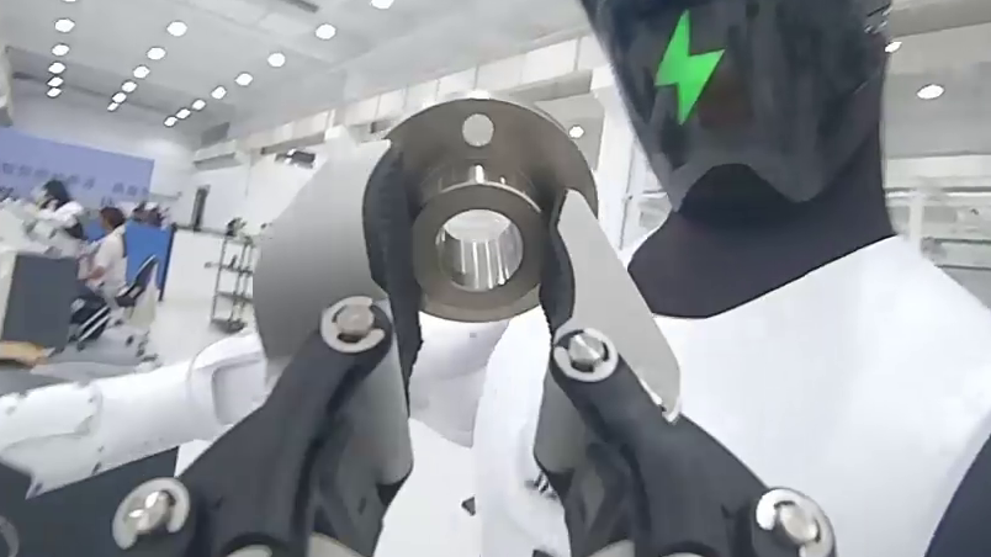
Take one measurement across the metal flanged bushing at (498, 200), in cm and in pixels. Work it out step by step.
True size ~ 5.1 cm
Opposite edges: (481, 97), (518, 312)
Apparent size = sqrt((518 - 481)**2 + (312 - 97)**2) = 218 px
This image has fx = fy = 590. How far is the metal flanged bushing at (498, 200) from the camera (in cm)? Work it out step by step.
Distance = focal length * true size / apparent size = 590 * 5.1 / 218 = 13.8 cm
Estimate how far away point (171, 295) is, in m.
5.484
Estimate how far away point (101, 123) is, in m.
8.449
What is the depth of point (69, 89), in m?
8.359
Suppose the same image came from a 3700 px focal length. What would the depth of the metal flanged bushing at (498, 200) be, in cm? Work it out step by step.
Distance = focal length * true size / apparent size = 3700 * 5.1 / 218 = 86.6 cm
